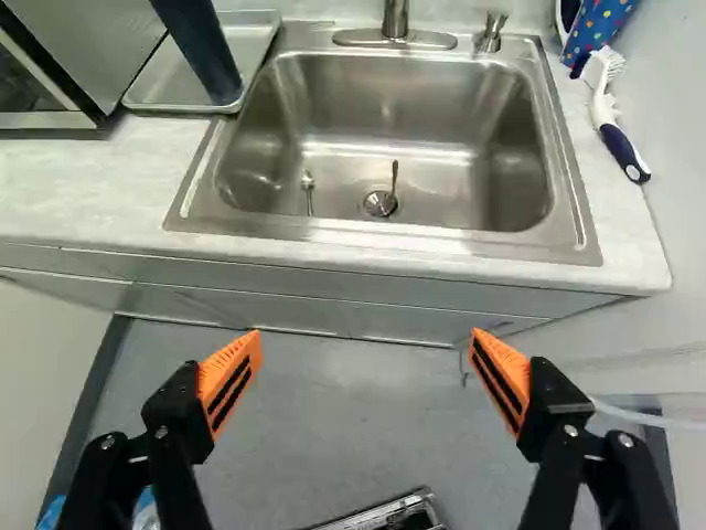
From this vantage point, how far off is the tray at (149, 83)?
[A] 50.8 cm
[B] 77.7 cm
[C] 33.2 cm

A

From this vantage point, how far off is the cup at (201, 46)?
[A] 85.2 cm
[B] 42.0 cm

B

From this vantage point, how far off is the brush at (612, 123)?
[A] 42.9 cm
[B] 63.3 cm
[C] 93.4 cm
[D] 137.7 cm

A

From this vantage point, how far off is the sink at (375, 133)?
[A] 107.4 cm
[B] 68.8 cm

B

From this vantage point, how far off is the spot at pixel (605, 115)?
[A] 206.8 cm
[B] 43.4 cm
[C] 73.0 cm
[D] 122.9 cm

B

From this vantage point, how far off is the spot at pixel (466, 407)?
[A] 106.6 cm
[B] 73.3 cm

A

